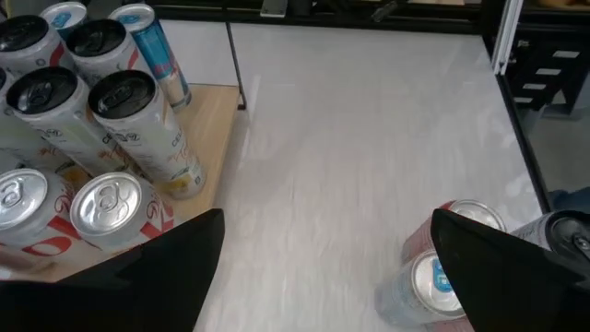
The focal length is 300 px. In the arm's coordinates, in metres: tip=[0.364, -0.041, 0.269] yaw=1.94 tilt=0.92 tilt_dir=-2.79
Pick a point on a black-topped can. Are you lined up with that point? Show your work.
Black-topped can: at (101, 44)
Going straight down, the gripper lands at: (305, 314)
Error right in the image: about -0.190 m
Error up in the image: about 0.203 m
Image right, in the arm's axes = (cos(yaw), sin(yaw)) = (cos(1.94), sin(1.94)) = (-0.361, 0.933)
Image up, in the arm's axes = (-sin(yaw), cos(yaw)) = (-0.933, -0.361)
Move = error right * image right + error up * image up = -0.190 * (-0.361, 0.933) + 0.203 * (-0.933, -0.361) = (-0.121, -0.251) m
Goal = tip + move = (0.364, -0.041) + (-0.121, -0.251) = (0.243, -0.292) m
Distance to move = sqrt((-0.121)^2 + (-0.251)^2) = 0.279 m
Lined up (within 0.02 m)? 0.279 >= 0.02, so no
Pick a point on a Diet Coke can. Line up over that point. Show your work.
Diet Coke can: at (122, 215)
Going straight down, the gripper lands at: (305, 314)
Error right in the image: about -0.143 m
Error up in the image: about 0.050 m
Image right, in the arm's axes = (cos(yaw), sin(yaw)) = (cos(1.94), sin(1.94)) = (-0.361, 0.933)
Image up, in the arm's axes = (-sin(yaw), cos(yaw)) = (-0.933, -0.361)
Move = error right * image right + error up * image up = -0.143 * (-0.361, 0.933) + 0.050 * (-0.933, -0.361) = (0.005, -0.151) m
Goal = tip + move = (0.364, -0.041) + (0.005, -0.151) = (0.369, -0.192) m
Distance to move = sqrt(0.005^2 + (-0.151)^2) = 0.151 m
Lined up before the move (within 0.02 m)? 0.151 >= 0.02, so no
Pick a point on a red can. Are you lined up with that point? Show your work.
Red can: at (472, 208)
Going straight down, the gripper lands at: (305, 314)
Error right in the image: about 0.152 m
Error up in the image: about 0.073 m
Image right, in the arm's axes = (cos(yaw), sin(yaw)) = (cos(1.94), sin(1.94)) = (-0.361, 0.933)
Image up, in the arm's axes = (-sin(yaw), cos(yaw)) = (-0.933, -0.361)
Move = error right * image right + error up * image up = 0.152 * (-0.361, 0.933) + 0.073 * (-0.933, -0.361) = (-0.123, 0.115) m
Goal = tip + move = (0.364, -0.041) + (-0.123, 0.115) = (0.241, 0.074) m
Distance to move = sqrt((-0.123)^2 + 0.115^2) = 0.168 m
Lined up (within 0.02 m)? 0.168 >= 0.02, so no
